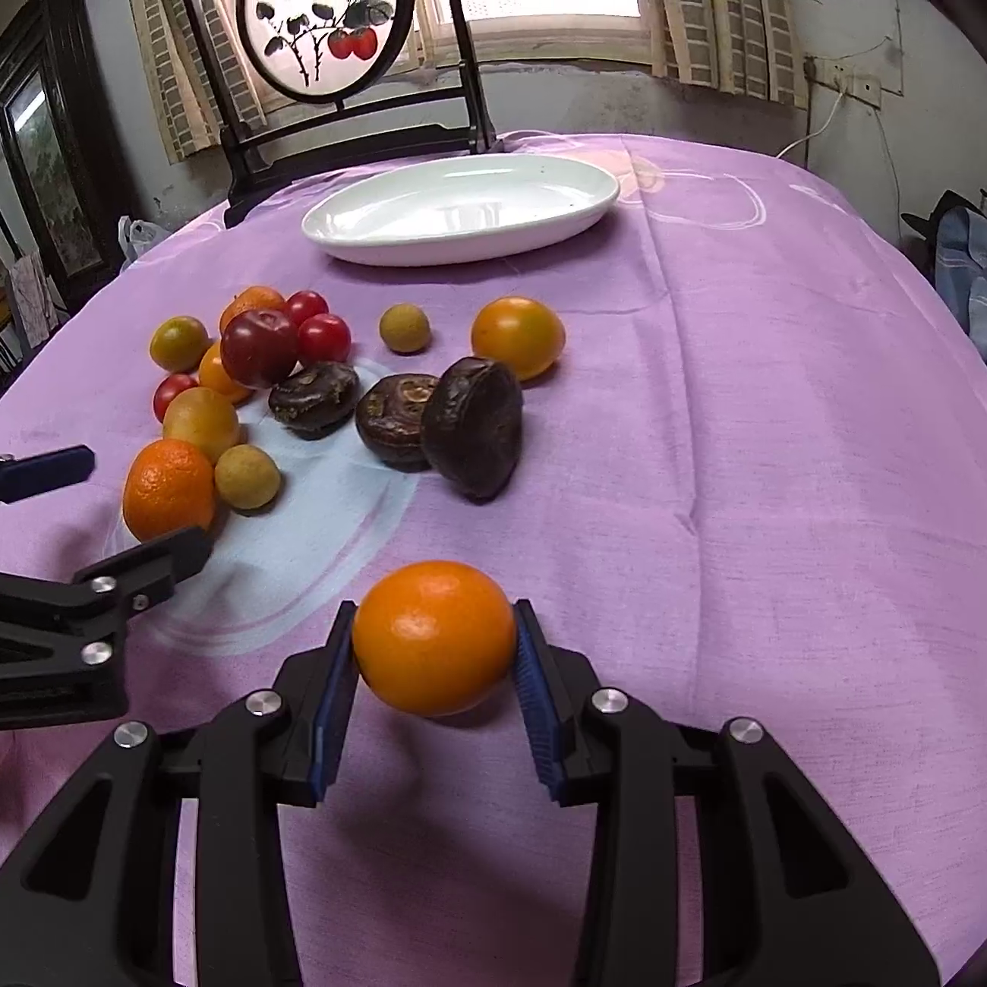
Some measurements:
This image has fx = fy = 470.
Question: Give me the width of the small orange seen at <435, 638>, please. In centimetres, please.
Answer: 3.7 centimetres

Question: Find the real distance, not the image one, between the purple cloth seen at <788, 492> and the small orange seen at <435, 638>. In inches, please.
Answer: 5.3 inches

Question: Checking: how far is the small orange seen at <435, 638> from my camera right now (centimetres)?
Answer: 9.4 centimetres

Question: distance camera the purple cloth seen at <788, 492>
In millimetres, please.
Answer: 132 millimetres

